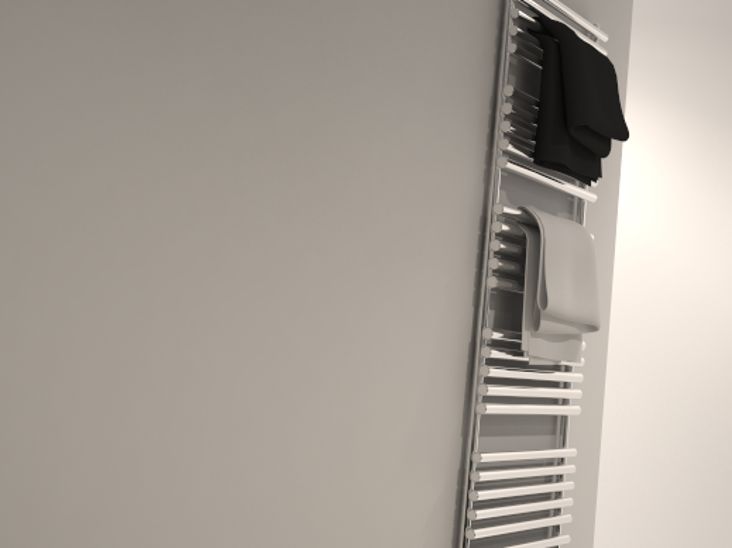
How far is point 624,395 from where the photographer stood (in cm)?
433

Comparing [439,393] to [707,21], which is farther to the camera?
[707,21]

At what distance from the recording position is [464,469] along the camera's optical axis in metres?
2.40

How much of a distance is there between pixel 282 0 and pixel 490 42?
693mm

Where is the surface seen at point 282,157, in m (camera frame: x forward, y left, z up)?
(1.83, 0.12, 0.17)

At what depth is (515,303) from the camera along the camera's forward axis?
8.38 ft

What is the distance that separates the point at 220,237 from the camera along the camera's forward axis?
5.62 ft

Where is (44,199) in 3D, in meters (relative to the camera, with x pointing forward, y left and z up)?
(1.42, 0.37, 0.09)

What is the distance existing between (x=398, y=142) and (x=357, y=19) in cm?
24

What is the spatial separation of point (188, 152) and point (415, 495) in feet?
2.85

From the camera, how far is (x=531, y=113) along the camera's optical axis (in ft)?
8.44

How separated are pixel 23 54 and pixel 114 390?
44 centimetres

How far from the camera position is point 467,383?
2388mm

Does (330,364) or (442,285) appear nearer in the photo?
(330,364)

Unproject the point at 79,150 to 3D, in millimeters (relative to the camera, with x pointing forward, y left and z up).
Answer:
(1467, 342, 148)

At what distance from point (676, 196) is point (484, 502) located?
211cm

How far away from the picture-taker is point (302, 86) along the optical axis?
186 centimetres

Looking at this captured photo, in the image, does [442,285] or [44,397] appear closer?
[44,397]

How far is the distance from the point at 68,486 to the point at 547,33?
146 cm

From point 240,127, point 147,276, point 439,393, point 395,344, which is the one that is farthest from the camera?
point 439,393

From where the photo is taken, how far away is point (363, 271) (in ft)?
6.70

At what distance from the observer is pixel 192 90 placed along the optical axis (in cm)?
164

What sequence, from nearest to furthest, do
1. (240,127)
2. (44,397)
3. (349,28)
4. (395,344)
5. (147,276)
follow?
(44,397) → (147,276) → (240,127) → (349,28) → (395,344)
